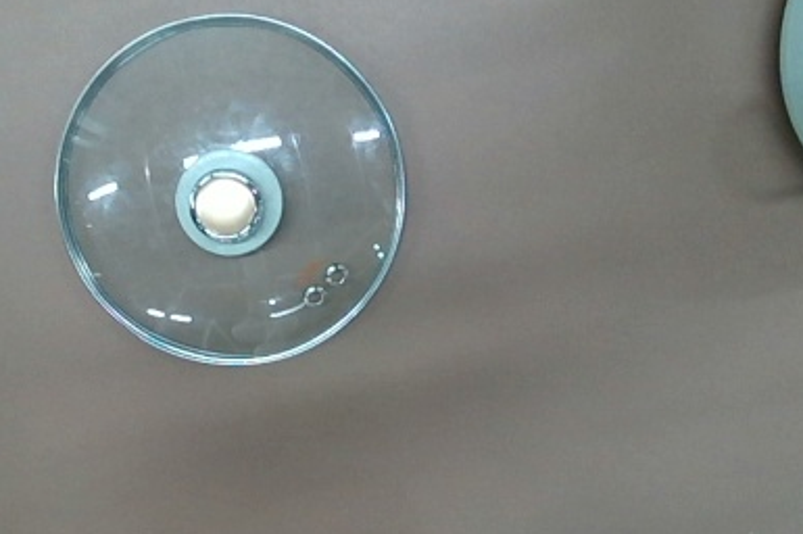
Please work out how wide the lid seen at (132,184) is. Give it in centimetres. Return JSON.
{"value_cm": 24.3}
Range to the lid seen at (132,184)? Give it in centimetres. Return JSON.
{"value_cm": 56.3}
